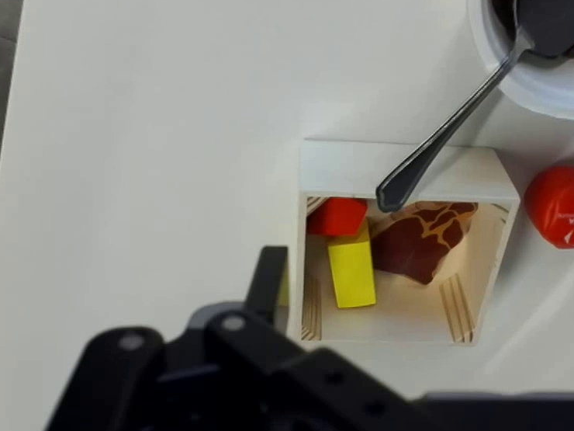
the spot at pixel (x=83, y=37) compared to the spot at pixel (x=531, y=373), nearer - The spot at pixel (x=83, y=37).
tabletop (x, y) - (x=164, y=115)
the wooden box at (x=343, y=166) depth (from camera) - 36 cm.
